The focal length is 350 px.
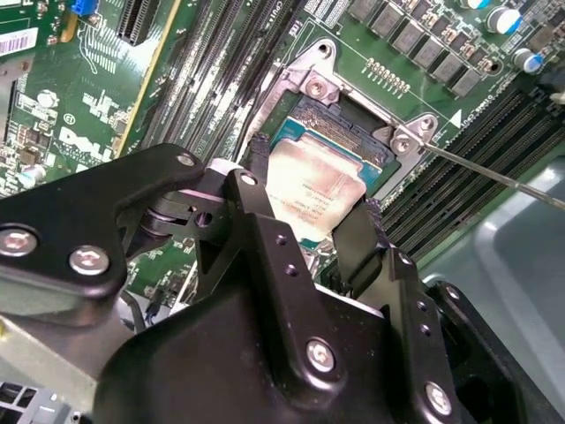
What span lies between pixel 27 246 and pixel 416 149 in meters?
0.15

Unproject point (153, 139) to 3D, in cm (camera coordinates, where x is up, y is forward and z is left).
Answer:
(3.3, 16.2, 5.9)

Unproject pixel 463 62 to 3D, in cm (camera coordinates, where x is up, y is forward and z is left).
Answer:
(5.8, 13.7, -7.2)

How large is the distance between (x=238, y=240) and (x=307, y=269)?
2.0 cm

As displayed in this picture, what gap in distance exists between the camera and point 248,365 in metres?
0.06

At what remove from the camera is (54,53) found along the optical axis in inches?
5.72

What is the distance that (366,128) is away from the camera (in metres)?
0.16

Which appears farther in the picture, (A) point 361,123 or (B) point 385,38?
(A) point 361,123

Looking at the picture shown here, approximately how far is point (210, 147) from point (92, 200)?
0.10 meters

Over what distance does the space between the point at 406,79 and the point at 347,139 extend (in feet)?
0.11

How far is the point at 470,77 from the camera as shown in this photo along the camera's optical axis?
13.6 cm

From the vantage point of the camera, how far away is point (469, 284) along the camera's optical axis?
0.17 m

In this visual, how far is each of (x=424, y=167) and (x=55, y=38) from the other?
0.16 meters

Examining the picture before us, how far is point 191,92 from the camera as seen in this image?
0.15 meters

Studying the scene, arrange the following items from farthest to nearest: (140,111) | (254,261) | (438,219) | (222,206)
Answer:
(438,219) → (140,111) → (222,206) → (254,261)

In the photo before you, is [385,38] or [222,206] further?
[385,38]

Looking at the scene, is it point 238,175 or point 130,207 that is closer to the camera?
point 130,207

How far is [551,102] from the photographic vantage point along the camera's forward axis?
0.14 meters

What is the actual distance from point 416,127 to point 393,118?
13mm

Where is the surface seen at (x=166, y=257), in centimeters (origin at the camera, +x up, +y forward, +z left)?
(-2.9, 21.2, 6.9)

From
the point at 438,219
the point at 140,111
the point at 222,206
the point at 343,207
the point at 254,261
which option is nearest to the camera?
the point at 254,261

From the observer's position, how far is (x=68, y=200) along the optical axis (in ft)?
0.23

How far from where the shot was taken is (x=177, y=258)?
211 mm
